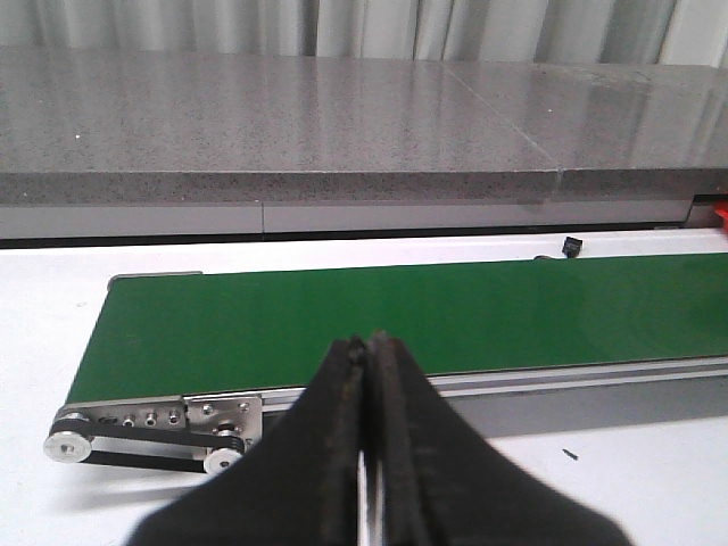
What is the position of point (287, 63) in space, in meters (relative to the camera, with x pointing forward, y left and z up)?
(1.133, 0.157, 0.374)

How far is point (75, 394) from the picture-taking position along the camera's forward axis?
37.5cm

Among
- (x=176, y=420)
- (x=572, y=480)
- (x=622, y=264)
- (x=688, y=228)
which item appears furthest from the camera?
(x=688, y=228)

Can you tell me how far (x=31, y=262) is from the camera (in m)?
0.630

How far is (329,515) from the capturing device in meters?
0.060

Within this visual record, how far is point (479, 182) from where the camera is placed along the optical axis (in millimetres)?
695

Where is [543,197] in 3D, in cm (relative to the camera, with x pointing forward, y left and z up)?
(72.1, -23.0, 6.5)

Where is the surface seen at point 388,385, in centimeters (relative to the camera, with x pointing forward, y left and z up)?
(9.6, -0.4, -2.4)

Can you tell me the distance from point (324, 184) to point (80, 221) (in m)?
0.287

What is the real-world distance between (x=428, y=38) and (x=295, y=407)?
1.227m

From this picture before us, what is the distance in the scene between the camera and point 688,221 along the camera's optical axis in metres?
0.797

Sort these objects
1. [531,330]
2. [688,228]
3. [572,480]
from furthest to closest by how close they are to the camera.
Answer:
[688,228] > [531,330] > [572,480]

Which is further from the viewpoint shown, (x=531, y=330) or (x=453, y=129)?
(x=453, y=129)

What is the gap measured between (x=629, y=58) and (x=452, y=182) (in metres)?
0.913

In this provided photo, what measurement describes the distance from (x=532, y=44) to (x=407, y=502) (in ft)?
4.407

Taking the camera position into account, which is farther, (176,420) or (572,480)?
(572,480)

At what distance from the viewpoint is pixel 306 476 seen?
6.9 centimetres

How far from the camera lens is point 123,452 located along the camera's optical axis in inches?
14.65

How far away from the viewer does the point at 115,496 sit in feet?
1.278

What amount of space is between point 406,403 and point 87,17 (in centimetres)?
126.2

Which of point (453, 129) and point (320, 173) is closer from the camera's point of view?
point (320, 173)

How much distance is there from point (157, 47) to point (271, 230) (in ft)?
2.218

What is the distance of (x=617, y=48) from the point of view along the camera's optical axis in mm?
1323
